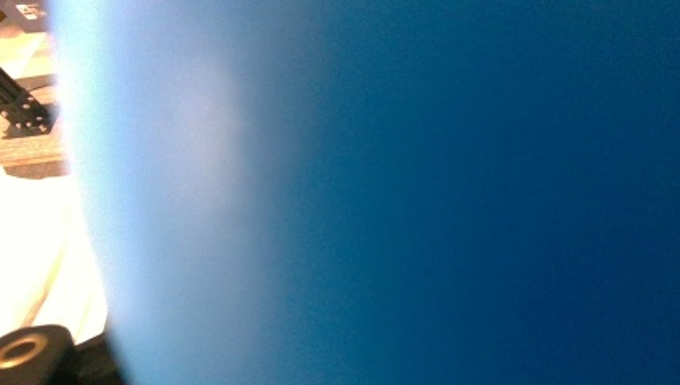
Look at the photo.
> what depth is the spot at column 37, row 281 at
Roughly 31.8 centimeters
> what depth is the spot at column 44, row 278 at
Roughly 32.1 centimeters
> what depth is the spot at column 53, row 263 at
Roughly 33.2 centimeters
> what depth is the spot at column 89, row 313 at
Roughly 31.1 centimeters
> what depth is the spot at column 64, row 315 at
Roughly 30.7 centimeters
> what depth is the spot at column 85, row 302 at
Roughly 31.6 centimeters
